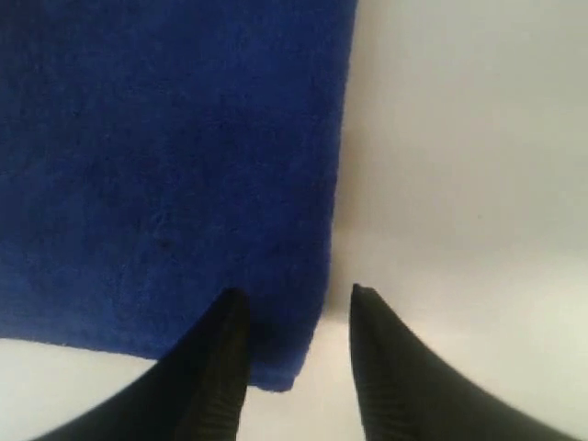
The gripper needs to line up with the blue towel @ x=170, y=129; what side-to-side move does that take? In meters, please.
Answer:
left: 0.034
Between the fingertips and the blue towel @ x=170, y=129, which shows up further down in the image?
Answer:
the fingertips
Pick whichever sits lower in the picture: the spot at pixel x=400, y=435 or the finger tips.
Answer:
the spot at pixel x=400, y=435
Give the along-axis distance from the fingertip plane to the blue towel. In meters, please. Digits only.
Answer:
0.017
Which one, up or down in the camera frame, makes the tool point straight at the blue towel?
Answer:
up
